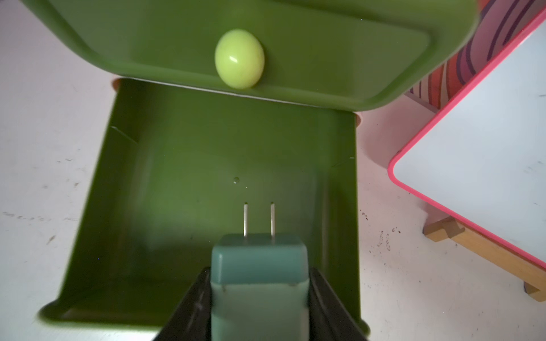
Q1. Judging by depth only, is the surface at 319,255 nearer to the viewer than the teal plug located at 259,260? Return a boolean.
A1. false

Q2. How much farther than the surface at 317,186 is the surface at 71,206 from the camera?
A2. 4.1 centimetres more distance.

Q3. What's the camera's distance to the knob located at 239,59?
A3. Looks like 8.8 centimetres.

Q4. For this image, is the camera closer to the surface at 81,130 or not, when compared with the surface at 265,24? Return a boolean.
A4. false

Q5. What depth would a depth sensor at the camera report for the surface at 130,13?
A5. About 8.8 centimetres from the camera.

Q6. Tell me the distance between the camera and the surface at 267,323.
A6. 7.2 centimetres from the camera.

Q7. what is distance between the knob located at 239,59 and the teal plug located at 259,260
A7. The distance is about 8.2 centimetres.

